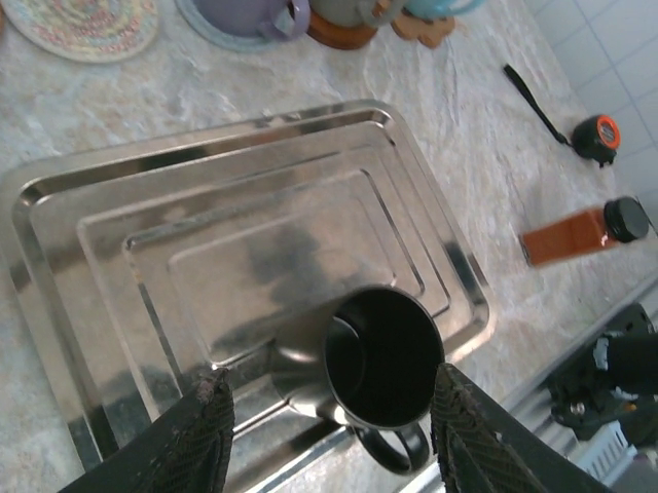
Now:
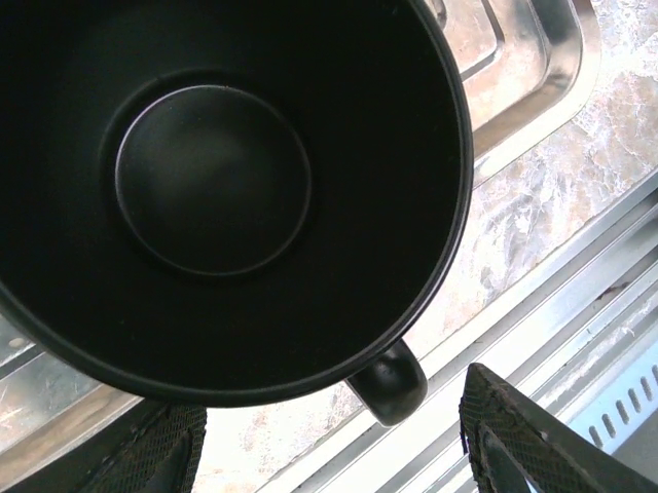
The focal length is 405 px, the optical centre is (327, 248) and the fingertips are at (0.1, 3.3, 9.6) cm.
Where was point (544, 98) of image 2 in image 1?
[472, 330]
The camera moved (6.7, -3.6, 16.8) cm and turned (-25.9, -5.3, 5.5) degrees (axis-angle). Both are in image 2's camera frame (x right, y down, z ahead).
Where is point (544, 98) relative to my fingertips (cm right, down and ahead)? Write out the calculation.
In image 1: (472, 330)
Lens distortion: small, but the point shifts too little to triangulate reliably
Depth: about 18.9 cm
Right of the camera: about 10.3 cm
Down from the camera: about -7.1 cm
From the fingertips = (right, down, depth) - fingertips = (10.3, -7.1, 18.9) - (0.1, 3.3, 9.6) = (10.2, -10.4, 9.3) cm
Between the fingers? no
